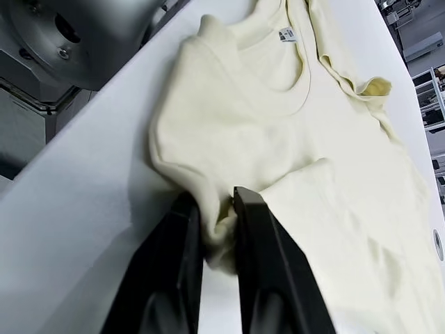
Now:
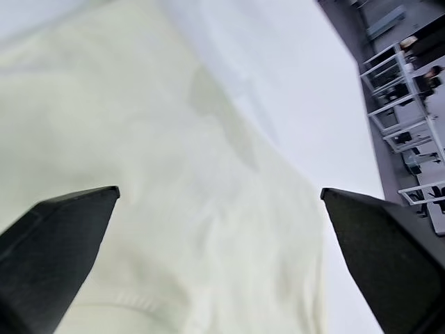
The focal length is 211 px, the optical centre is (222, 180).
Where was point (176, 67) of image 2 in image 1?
[338, 47]
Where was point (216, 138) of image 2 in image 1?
[365, 115]
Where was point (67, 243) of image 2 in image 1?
on the gripper
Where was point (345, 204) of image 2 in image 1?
on the gripper
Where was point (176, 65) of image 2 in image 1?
[338, 44]
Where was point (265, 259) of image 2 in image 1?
[399, 232]
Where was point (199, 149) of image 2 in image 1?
[357, 121]
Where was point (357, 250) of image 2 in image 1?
on the gripper
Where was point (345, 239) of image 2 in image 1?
on the gripper
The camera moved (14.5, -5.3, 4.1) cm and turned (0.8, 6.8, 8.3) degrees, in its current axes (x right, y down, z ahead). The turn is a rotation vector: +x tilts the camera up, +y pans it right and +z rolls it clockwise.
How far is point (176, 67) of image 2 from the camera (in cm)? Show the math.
Same point in image 1: (338, 47)
Lens distortion: small
Corrected for the turn = (338, 47) rotated by (-0.8, -6.8, -8.3) degrees = (288, 45)
Parallax in x = 288 - 176 = 112 px
Pixels from centre = 288 - 222 = 66 px
Depth = (focal length * move right - pixels from centre * move ahead) / parallax = (211 * 14.5 - 66 * 4.1) / 112 = (3059.5 - 270.6) / 112 = 2788.9 / 112 = 24.9 cm
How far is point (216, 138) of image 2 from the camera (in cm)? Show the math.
Same point in image 1: (365, 115)
Lens distortion: small
Corrected for the turn = (365, 115) rotated by (-0.8, -6.8, -8.3) degrees = (321, 106)
Parallax in x = 321 - 216 = 105 px
Pixels from centre = 321 - 222 = 99 px
Depth = (focal length * move right - pixels from centre * move ahead) / parallax = (211 * 14.5 - 99 * 4.1) / 105 = (3059.5 - 405.9) / 105 = 2653.6 / 105 = 25.3 cm
